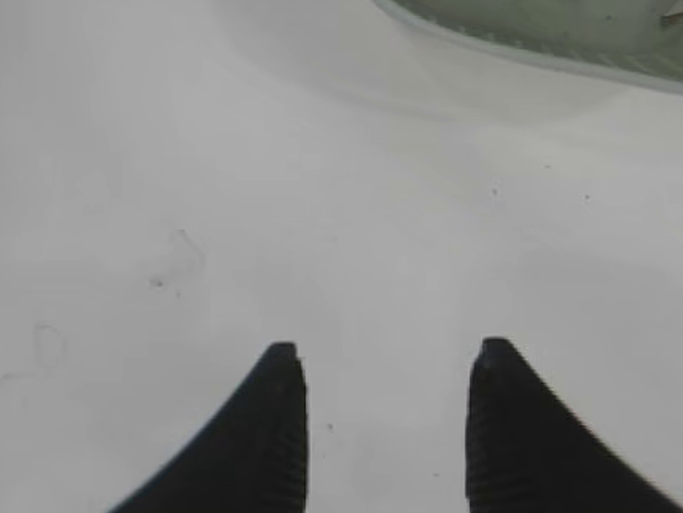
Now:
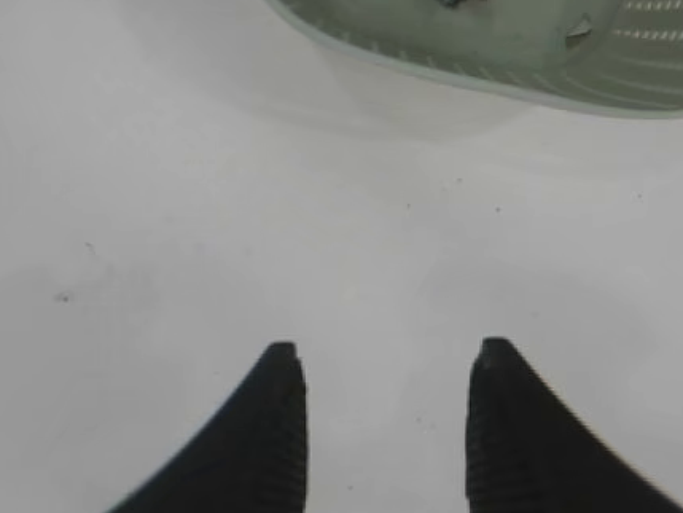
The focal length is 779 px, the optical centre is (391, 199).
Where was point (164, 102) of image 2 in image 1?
[253, 89]
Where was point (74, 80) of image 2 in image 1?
[167, 68]
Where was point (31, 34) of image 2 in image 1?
[126, 23]
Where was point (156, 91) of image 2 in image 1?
[246, 78]
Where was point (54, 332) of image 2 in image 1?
[149, 313]
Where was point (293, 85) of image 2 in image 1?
[379, 71]
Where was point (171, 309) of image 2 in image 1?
[259, 293]
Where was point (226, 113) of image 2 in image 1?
[313, 100]
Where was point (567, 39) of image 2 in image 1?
[662, 19]
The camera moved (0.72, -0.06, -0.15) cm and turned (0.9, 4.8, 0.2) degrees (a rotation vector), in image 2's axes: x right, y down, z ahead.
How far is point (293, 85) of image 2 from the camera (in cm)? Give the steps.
In image 1: (379, 71)
Lens distortion: small
Corrected for the turn = (379, 71) rotated by (-0.9, -4.8, -0.2) degrees = (313, 83)
Parallax in x = 313 - 293 = 20 px
Pixels from centre = 313 - 391 = -78 px
Depth = (focal length × move right - pixels from centre × move ahead) / parallax = (779 × 0.72 - (-78) × (-0.15)) / 20 = (560.88 - 11.7) / 20 = 549.18 / 20 = 27.5 cm
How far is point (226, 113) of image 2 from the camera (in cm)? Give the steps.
In image 1: (313, 100)
Lens distortion: small
Corrected for the turn = (313, 100) rotated by (-0.9, -4.8, -0.2) degrees = (246, 112)
Parallax in x = 246 - 226 = 20 px
Pixels from centre = 246 - 391 = -145 px
Depth = (focal length × move right - pixels from centre × move ahead) / parallax = (779 × 0.72 - (-145) × (-0.15)) / 20 = (560.88 - 21.75) / 20 = 539.13 / 20 = 27.0 cm
